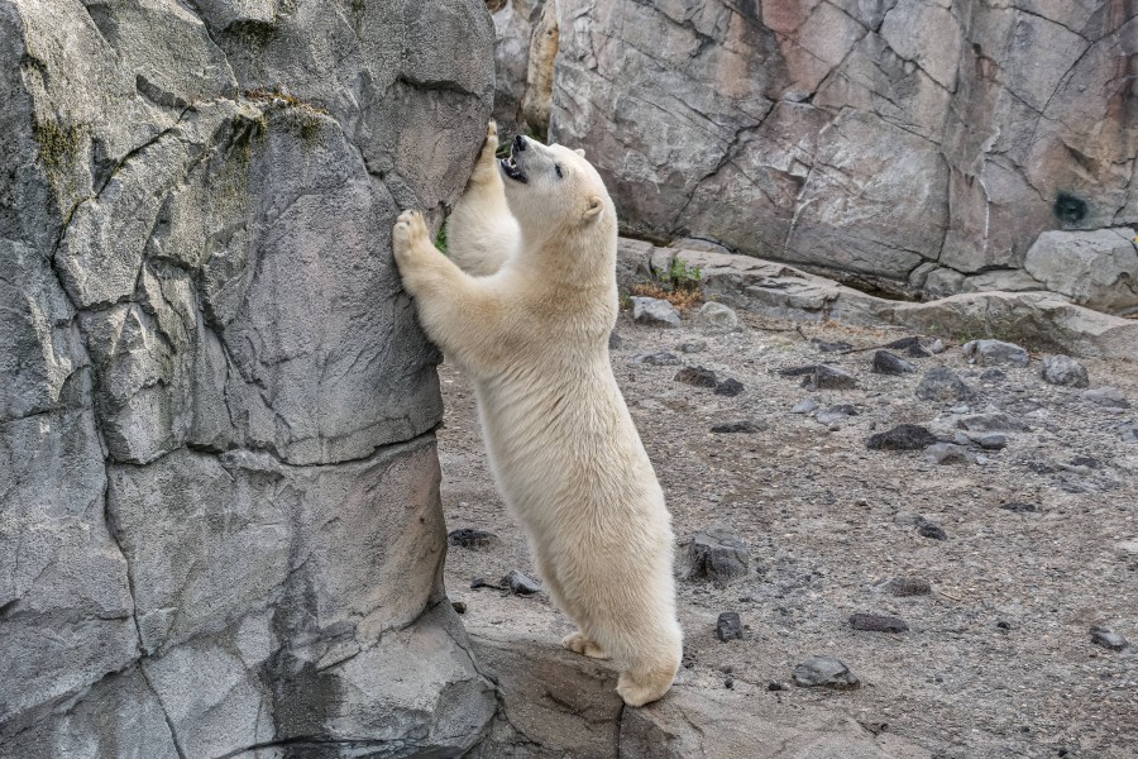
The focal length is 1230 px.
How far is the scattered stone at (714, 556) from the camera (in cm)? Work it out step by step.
Edge pixels: (686, 555), (749, 555)
True size ≈ 30.5 cm
Size in the image = 749 - 686 = 63 px
Distance from the camera = focal length * true size / size in the image = 1230 * 30.5 / 63 = 595.5 cm
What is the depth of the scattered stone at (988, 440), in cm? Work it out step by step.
Edge pixels: (970, 440), (1007, 440)
True size ≈ 23.0 cm
Size in the image = 1007 - 970 = 37 px
Distance from the camera = focal length * true size / size in the image = 1230 * 23.0 / 37 = 764.6 cm
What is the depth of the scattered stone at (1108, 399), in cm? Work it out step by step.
Edge pixels: (1081, 396), (1128, 401)
True size ≈ 32.9 cm
Size in the image = sqrt((1128 - 1081)^2 + (401 - 396)^2) = 47 px
Distance from the camera = focal length * true size / size in the image = 1230 * 32.9 / 47 = 861.0 cm
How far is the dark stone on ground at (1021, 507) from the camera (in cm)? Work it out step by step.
Edge pixels: (1000, 506), (1037, 506)
True size ≈ 20.1 cm
Size in the image = 1037 - 1000 = 37 px
Distance from the camera = focal length * true size / size in the image = 1230 * 20.1 / 37 = 668.2 cm
